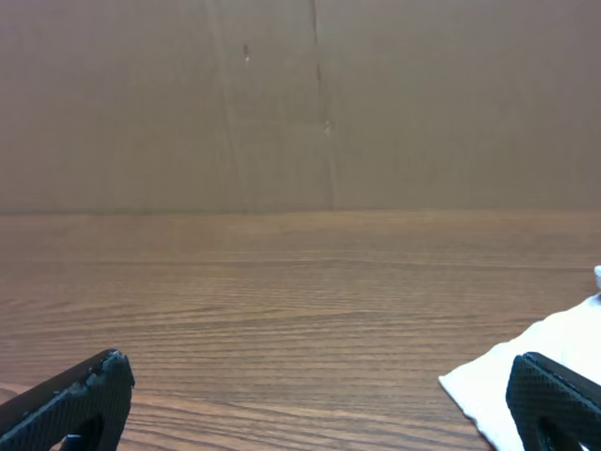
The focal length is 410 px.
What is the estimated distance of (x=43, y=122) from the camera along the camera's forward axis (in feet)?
2.25

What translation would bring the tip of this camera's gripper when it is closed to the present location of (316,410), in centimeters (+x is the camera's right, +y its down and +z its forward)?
(0.8, 10.6, 21.4)

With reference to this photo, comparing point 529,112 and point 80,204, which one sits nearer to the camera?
point 529,112

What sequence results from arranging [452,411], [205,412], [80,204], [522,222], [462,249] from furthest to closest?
1. [80,204]
2. [522,222]
3. [462,249]
4. [205,412]
5. [452,411]

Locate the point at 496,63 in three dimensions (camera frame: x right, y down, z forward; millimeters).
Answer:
(251, -208, 506)

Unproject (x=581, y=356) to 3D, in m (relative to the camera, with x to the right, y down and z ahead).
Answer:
(0.228, 0.106, 0.317)

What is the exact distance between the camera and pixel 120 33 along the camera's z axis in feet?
1.94

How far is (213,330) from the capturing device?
41.0cm

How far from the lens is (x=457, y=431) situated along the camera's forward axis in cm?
27.8

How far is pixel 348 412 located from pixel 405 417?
1.63 inches

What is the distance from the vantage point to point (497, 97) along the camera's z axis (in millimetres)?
522

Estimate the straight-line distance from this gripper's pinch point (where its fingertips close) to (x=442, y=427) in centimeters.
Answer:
23.6

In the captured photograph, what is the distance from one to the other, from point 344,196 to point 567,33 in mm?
354

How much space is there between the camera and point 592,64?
484 mm

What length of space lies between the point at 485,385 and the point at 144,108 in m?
0.59

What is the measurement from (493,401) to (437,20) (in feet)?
1.45

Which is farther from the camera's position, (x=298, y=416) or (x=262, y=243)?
(x=262, y=243)

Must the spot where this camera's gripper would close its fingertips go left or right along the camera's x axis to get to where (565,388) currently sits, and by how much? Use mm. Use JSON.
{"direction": "right", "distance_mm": 45}

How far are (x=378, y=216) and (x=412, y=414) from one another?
1.154 ft

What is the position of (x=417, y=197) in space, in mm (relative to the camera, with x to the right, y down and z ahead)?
(177, -43, 605)

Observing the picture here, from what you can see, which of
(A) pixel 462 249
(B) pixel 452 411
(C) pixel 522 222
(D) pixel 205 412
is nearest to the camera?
(B) pixel 452 411

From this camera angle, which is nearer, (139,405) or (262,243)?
(139,405)

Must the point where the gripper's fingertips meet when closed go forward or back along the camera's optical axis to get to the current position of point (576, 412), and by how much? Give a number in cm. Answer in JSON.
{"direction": "back", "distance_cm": 2.6}

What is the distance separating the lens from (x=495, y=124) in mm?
537

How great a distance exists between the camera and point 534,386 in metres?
0.08

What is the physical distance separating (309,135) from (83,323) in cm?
37.6

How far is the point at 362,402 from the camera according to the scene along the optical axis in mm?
310
